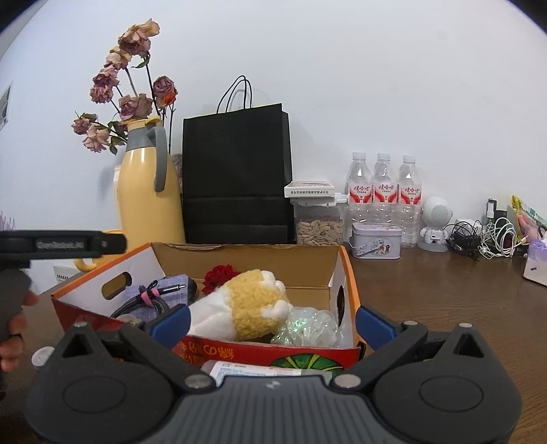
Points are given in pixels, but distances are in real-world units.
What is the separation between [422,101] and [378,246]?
1.332 feet

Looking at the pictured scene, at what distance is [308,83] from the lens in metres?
0.54

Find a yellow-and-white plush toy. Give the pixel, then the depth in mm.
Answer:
(246, 307), 204 mm

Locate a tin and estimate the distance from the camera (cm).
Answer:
(374, 241), 49.2 cm

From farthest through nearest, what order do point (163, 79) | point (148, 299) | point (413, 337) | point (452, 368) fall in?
point (163, 79) → point (148, 299) → point (413, 337) → point (452, 368)

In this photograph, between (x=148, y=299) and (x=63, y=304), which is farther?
(x=148, y=299)

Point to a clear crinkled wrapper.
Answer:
(308, 328)

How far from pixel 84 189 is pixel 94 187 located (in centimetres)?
7.3

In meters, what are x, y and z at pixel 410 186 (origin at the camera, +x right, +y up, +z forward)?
(0.318, 0.140, 0.522)

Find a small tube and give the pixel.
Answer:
[246,371]

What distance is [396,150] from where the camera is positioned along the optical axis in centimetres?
54.9

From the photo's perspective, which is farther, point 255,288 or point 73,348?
point 255,288

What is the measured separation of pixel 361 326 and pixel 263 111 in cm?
49.0

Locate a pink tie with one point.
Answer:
(148, 301)

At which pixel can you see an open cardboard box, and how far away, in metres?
(348, 273), 0.260 metres

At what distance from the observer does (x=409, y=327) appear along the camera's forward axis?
0.272ft

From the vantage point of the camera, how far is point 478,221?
542 mm

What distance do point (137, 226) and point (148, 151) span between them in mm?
151

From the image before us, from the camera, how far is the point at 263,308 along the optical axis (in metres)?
0.21

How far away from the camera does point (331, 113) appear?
0.56 meters

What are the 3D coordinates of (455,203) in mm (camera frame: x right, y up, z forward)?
(485, 114, 548)

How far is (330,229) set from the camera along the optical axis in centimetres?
50.9

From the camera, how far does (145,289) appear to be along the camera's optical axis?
0.952 ft
